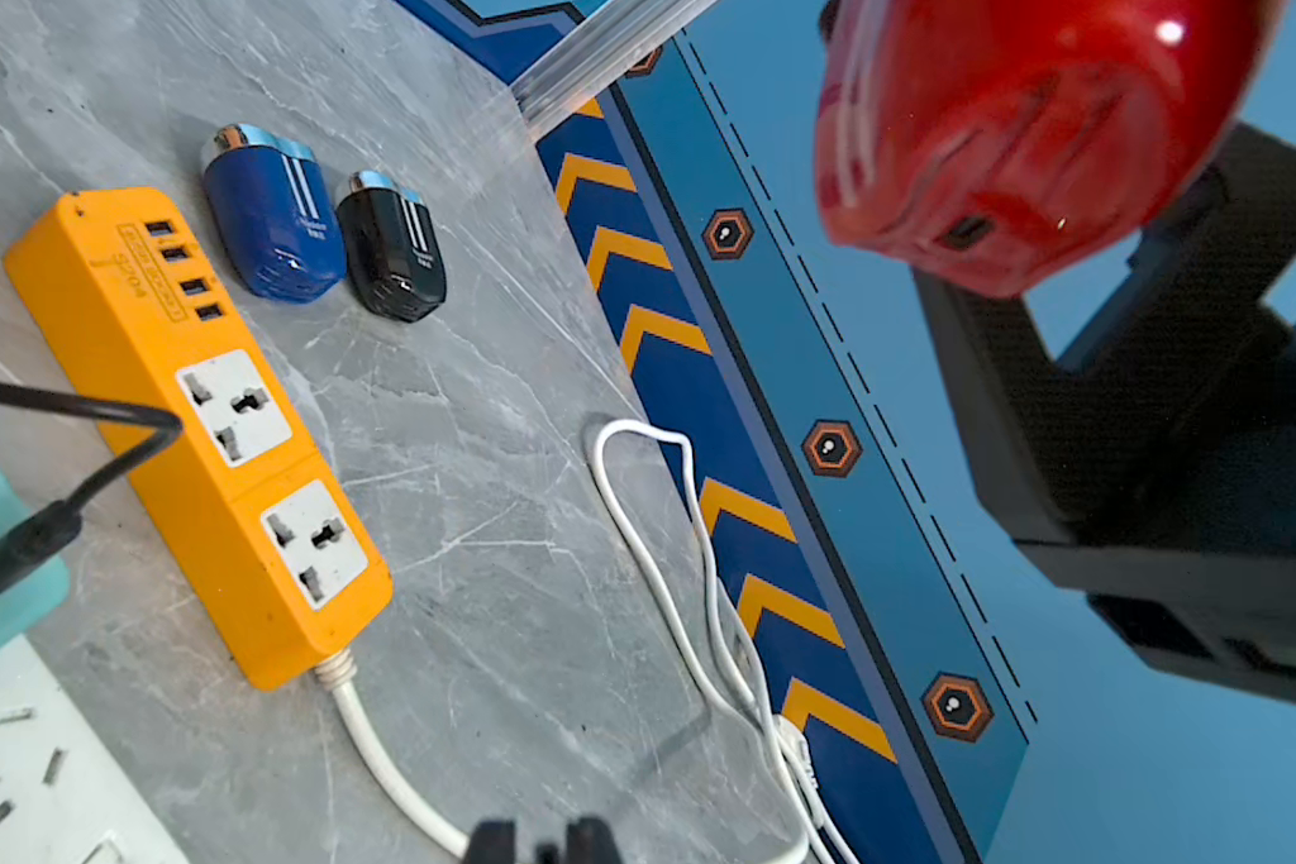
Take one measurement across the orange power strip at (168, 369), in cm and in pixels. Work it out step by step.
Physical size ≈ 15.7 cm
Edge pixels: (67, 197), (335, 653)
Size in pixels = √((335 - 67)² + (653 - 197)²) = 529 px
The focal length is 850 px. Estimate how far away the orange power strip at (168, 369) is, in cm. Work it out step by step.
Distance from the camera = focal length × physical size / size in pixels = 850 × 15.7 / 529 = 25.2 cm
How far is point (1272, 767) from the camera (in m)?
0.54
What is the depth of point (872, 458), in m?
0.68
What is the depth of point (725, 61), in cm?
77.7
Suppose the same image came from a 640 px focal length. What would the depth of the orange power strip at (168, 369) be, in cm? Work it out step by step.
Distance from the camera = focal length × physical size / size in pixels = 640 × 15.7 / 529 = 19.0 cm
